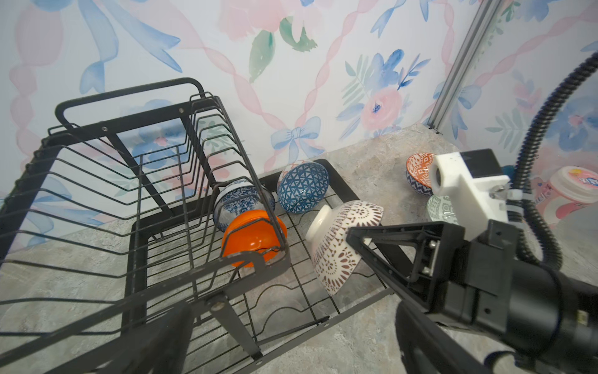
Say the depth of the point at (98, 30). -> 12.0 in.
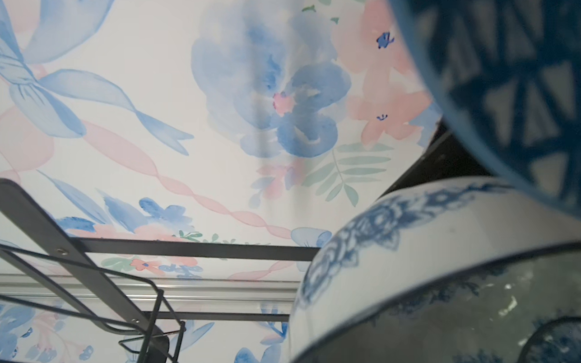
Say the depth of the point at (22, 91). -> 12.1 in.
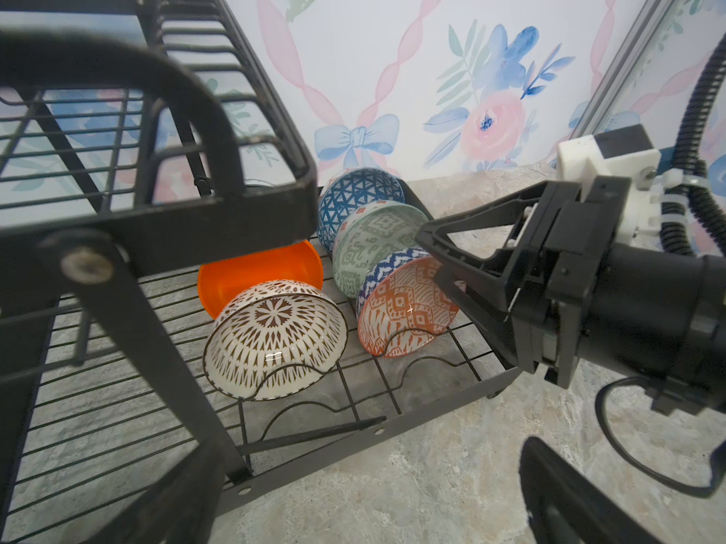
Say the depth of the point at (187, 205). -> 2.8 in.
